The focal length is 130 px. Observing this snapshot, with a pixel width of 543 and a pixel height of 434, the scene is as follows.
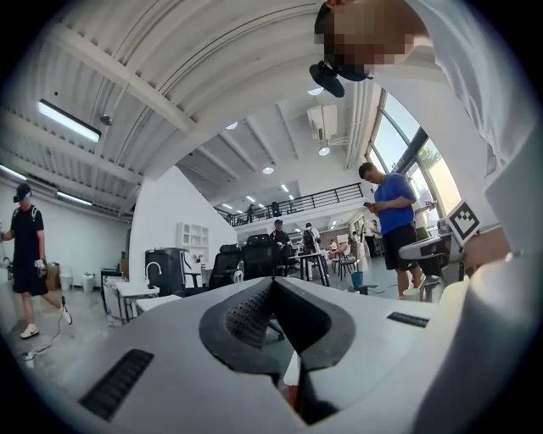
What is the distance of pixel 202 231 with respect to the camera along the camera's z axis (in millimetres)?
3781

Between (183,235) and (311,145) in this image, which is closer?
(183,235)

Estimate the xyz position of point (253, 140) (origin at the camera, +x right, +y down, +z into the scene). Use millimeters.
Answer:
(-880, -3754, 5906)

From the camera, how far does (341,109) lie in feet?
12.967

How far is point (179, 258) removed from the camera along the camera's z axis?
1876 mm

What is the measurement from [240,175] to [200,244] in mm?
5936

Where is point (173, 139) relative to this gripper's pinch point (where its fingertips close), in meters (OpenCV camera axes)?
(-1.461, -1.174, 1.360)

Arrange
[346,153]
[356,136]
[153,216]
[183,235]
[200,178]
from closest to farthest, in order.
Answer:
1. [153,216]
2. [183,235]
3. [356,136]
4. [346,153]
5. [200,178]

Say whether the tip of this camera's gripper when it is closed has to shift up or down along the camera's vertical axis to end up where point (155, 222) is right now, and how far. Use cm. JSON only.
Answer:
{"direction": "down", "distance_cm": 15.3}

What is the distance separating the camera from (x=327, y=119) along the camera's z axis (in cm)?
398.8

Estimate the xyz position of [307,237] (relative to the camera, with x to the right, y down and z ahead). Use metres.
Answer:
(1.047, 0.676, 3.498)

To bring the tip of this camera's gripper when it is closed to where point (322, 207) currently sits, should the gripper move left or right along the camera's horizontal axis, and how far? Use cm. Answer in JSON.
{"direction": "right", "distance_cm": 269.9}

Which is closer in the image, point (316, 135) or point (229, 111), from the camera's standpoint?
point (229, 111)

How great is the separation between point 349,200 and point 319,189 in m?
1.733

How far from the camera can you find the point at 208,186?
8.199 meters

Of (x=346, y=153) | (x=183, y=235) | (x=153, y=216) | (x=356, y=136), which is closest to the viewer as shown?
(x=153, y=216)

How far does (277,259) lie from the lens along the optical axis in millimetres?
1597

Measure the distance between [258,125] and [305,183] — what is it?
155.76 inches

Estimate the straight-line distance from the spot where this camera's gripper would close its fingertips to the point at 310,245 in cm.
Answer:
352.2

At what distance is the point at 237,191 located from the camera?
8279 mm

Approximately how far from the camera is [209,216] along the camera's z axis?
170.60 inches

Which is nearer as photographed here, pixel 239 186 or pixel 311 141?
pixel 311 141

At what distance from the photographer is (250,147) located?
633.9 cm

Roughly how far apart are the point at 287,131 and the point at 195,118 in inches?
207.52

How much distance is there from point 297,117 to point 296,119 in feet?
0.419

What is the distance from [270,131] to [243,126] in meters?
1.307

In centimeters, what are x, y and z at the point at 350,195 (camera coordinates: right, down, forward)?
(424.9, -99.2, 606.9)
